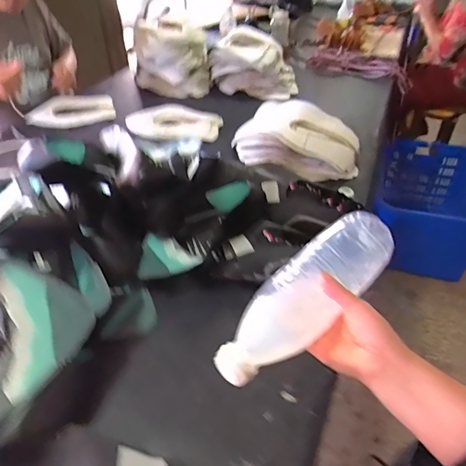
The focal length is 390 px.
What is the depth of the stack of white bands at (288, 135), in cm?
100.5
